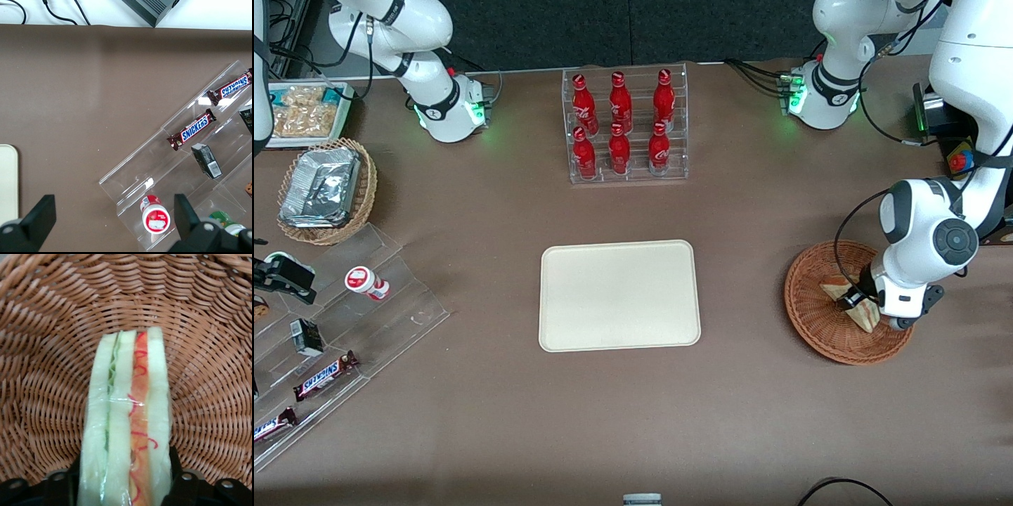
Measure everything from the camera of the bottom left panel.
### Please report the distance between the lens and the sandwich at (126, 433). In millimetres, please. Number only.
118

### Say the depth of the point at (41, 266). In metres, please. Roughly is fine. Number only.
0.15

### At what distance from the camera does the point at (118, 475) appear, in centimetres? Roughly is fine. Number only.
11

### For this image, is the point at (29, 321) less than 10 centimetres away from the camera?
No.

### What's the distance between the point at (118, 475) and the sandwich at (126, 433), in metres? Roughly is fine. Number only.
0.02

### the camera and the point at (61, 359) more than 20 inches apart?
No.

